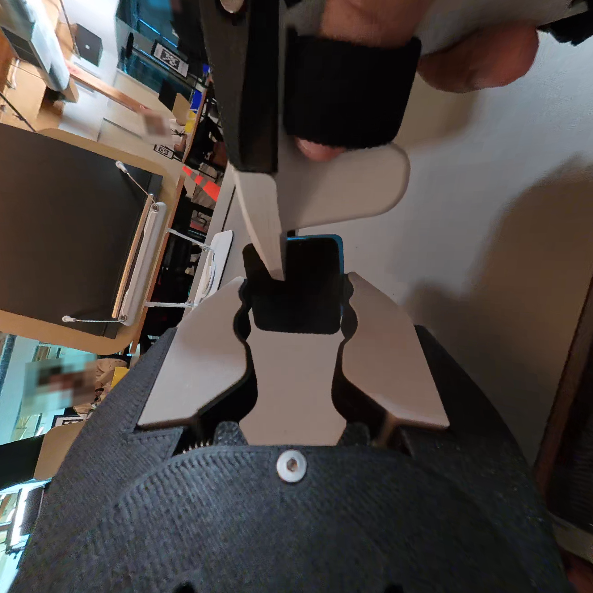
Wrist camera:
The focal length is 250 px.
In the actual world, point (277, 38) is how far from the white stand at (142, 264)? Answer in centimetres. 42.7 cm
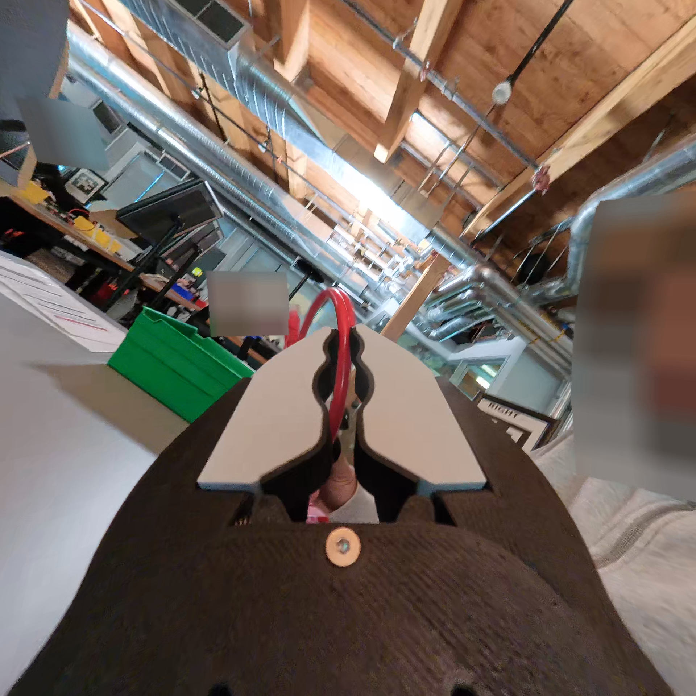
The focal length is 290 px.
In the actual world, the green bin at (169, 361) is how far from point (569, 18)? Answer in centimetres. 281.5 cm
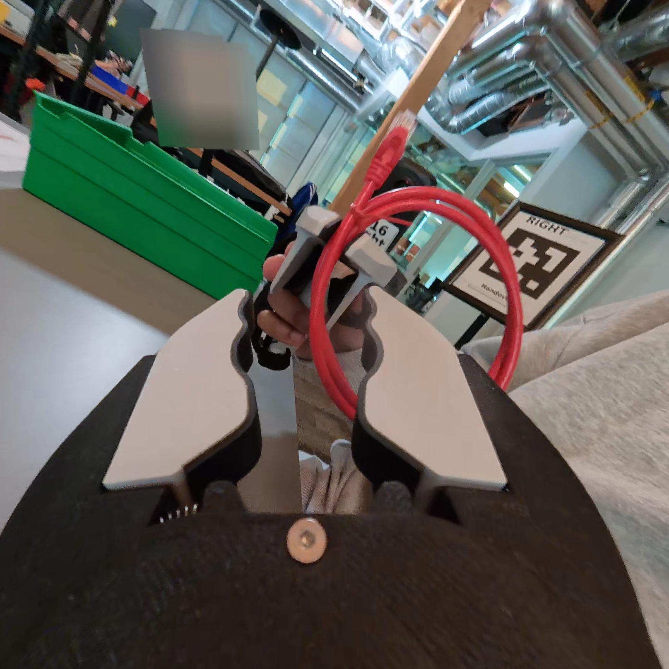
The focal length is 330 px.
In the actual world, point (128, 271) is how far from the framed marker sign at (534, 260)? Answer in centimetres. 85.3 cm
